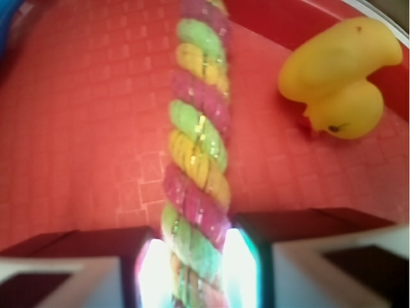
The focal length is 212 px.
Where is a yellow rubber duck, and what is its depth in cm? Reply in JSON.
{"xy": [339, 77], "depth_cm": 5.2}
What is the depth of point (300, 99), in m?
0.063
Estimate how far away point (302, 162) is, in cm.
7.0
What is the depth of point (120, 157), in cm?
7.4
